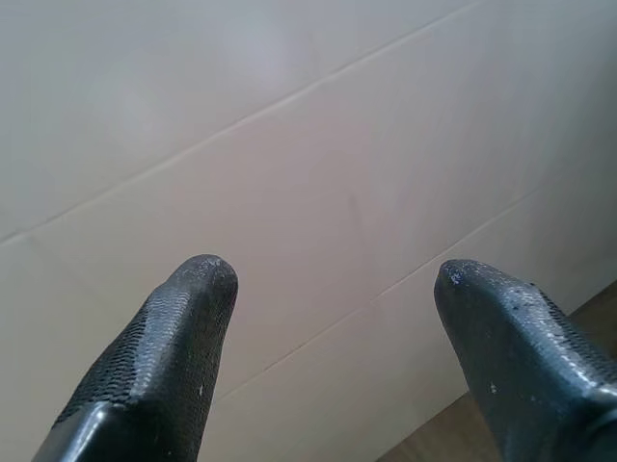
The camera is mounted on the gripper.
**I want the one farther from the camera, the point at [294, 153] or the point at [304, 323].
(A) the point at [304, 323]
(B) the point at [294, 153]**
(A) the point at [304, 323]

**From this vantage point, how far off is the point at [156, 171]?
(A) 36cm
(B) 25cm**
(B) 25cm

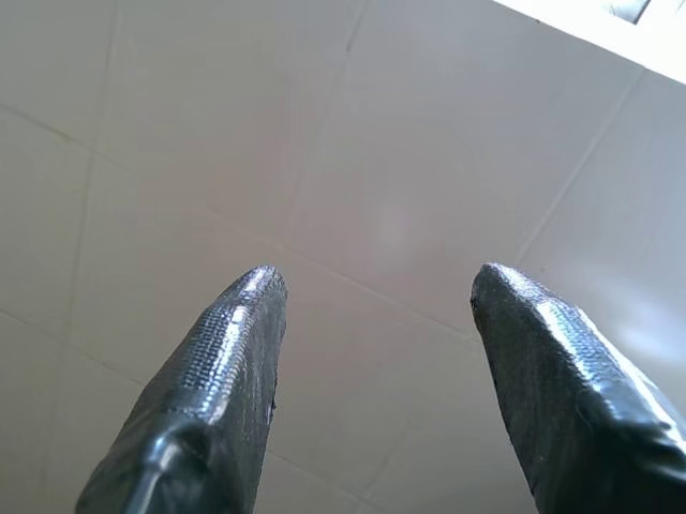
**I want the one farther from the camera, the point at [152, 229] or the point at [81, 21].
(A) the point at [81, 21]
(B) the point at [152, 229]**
(B) the point at [152, 229]

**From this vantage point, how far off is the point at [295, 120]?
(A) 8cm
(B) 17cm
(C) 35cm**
(C) 35cm

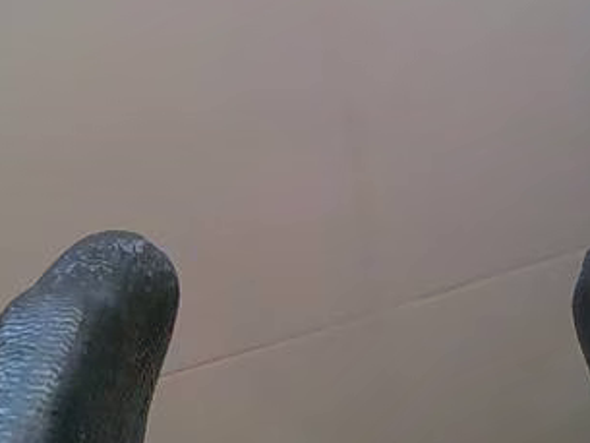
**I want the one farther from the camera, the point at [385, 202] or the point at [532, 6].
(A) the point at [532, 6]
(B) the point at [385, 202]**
(B) the point at [385, 202]

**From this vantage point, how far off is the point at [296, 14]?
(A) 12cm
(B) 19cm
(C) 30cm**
(C) 30cm

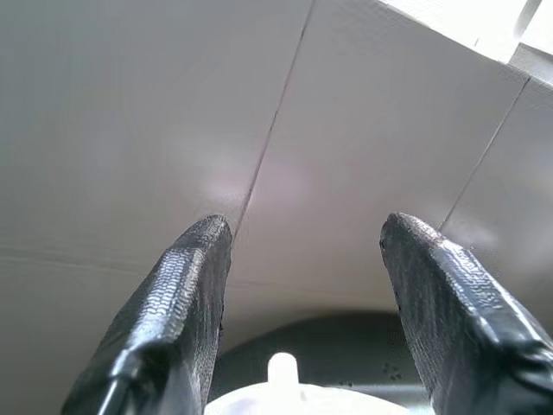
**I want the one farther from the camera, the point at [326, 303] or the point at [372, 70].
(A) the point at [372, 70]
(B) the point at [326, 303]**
(B) the point at [326, 303]

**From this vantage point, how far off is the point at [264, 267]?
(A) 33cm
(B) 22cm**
(A) 33cm

